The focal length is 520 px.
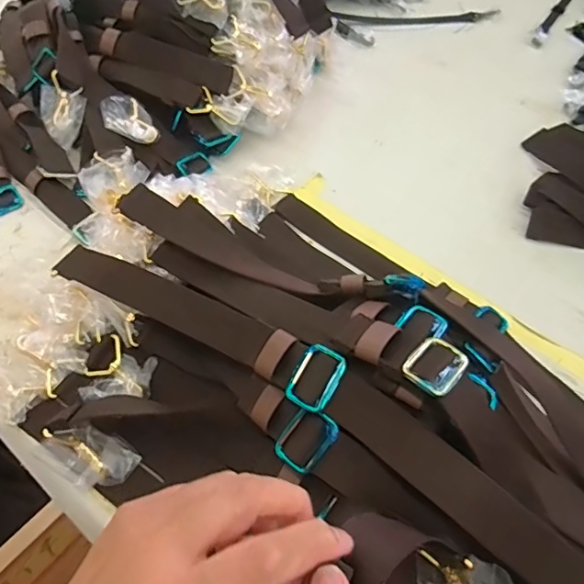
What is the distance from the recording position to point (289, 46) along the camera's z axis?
0.668m

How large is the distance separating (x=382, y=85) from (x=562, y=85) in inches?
10.48

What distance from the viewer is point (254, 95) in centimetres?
64.6

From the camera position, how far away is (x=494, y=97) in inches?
30.88

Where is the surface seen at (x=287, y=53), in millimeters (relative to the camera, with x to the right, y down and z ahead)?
(-6, -312, 675)

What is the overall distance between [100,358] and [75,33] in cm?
44.6

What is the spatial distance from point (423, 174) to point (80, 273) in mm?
447

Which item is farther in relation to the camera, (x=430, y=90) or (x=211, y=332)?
(x=430, y=90)

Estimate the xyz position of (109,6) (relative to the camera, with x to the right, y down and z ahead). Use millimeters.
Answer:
(-247, -386, 682)

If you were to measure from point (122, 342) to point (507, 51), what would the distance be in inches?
30.01

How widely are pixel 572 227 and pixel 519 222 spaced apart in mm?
58

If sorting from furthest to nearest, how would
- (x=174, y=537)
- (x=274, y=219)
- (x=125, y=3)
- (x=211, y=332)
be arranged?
1. (x=125, y=3)
2. (x=274, y=219)
3. (x=211, y=332)
4. (x=174, y=537)

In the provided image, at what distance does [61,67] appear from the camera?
2.007 feet

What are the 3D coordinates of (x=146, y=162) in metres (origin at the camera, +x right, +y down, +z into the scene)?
(-0.179, -0.158, 0.627)

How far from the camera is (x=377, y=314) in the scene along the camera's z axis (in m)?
0.404

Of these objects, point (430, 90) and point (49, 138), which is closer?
point (49, 138)

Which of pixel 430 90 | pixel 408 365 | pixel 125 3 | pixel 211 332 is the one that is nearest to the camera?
pixel 408 365

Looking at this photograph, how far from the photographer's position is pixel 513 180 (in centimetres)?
67.6

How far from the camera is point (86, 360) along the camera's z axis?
470mm

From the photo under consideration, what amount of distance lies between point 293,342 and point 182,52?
0.450 metres

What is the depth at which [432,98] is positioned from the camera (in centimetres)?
77.6

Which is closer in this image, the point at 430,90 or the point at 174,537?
the point at 174,537

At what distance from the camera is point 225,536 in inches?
10.09
